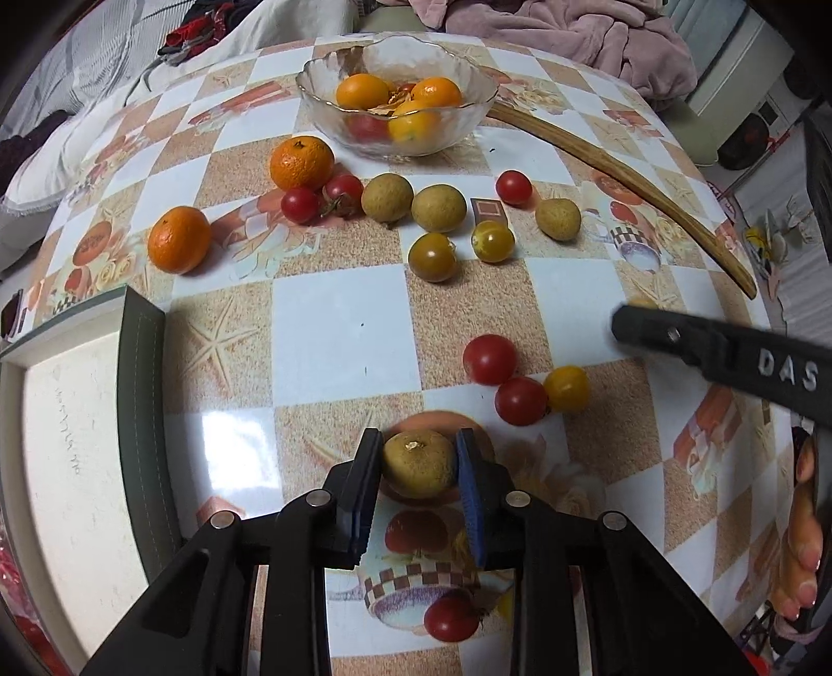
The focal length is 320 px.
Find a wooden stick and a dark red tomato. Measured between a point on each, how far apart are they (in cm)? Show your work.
Wooden stick: at (559, 137), depth ≈ 19.2 cm
Dark red tomato: at (521, 402), depth ≈ 12.2 cm
Gap across the image ≈ 20.2 cm
Depth gap = 19.2 - 12.2 = 7.0 cm
Distance = √(gap across the image² + depth gap²) = √(20.2² + 7.0²) = 21.4 cm
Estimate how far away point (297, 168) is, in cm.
13.8
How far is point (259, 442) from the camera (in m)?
0.12
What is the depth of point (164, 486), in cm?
10.2
